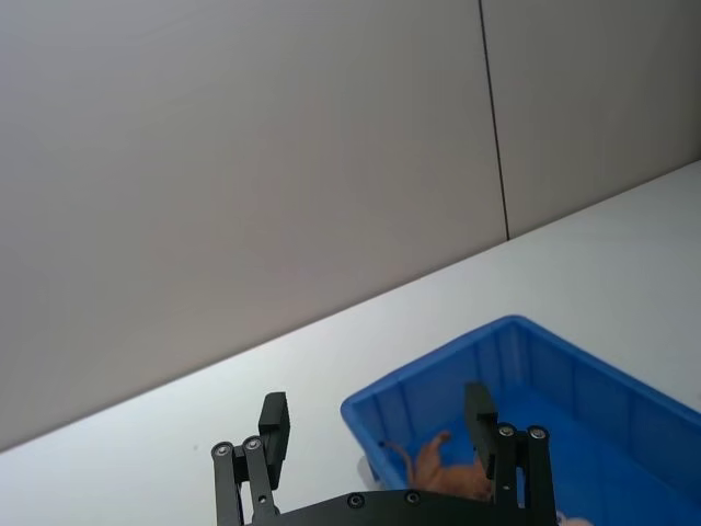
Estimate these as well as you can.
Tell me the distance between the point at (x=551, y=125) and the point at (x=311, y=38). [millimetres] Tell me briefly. ~416 mm
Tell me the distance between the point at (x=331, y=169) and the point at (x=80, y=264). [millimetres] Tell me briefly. ~326 mm
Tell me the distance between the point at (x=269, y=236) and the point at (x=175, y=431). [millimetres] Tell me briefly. ~258 mm
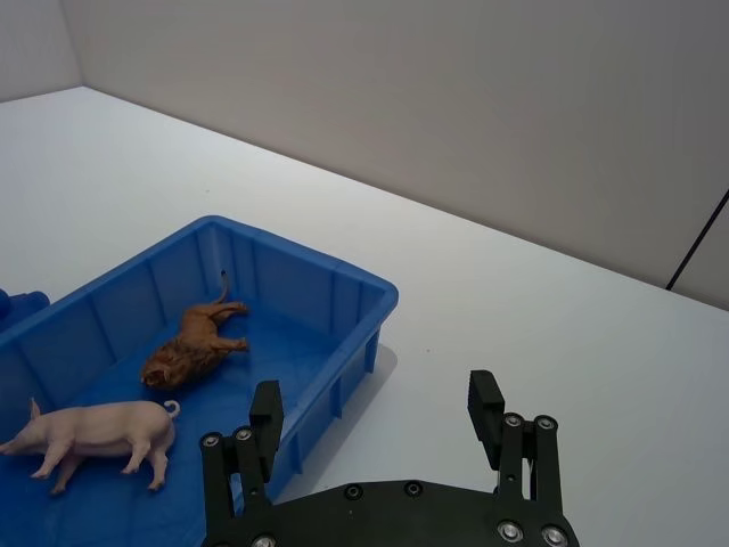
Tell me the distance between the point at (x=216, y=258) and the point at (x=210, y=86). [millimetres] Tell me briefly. ~408 mm
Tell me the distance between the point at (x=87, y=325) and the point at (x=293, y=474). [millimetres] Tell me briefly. ~163 mm
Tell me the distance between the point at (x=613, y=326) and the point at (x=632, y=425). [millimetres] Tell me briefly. ~110 mm
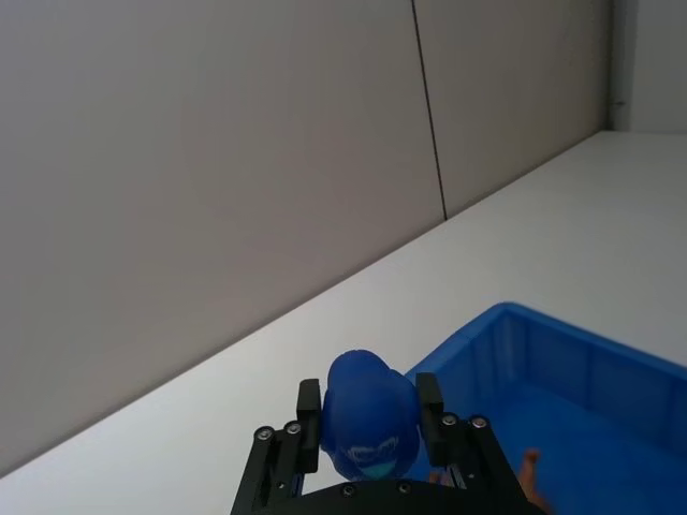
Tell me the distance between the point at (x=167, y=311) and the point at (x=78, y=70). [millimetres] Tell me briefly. ~256 mm
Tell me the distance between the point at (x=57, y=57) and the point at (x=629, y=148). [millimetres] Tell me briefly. ~888 mm
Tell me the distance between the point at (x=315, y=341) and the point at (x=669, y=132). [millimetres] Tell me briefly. ~828 mm
